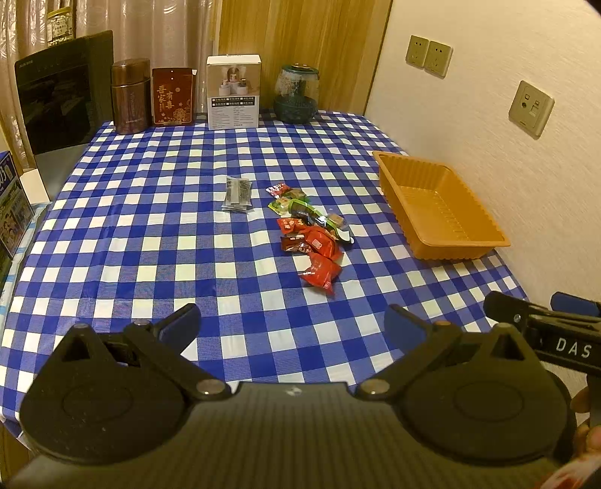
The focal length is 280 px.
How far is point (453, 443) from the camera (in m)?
0.037
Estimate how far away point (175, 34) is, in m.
1.130
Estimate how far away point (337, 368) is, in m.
0.288
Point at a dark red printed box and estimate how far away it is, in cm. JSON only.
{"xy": [173, 96], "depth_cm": 60.5}
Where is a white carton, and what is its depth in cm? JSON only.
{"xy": [234, 92], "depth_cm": 61.8}
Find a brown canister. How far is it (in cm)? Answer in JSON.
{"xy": [130, 96], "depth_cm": 55.1}
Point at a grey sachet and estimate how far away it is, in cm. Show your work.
Pixel: (237, 194)
Edge pixels: (226, 190), (249, 191)
Size in the image = sqrt((249 - 226)^2 + (191 - 190)^2) = 23 px
Physical size ≈ 4.0 cm
Depth = focal length * physical size / size in the image = 280 * 4.0 / 23 = 48.7 cm
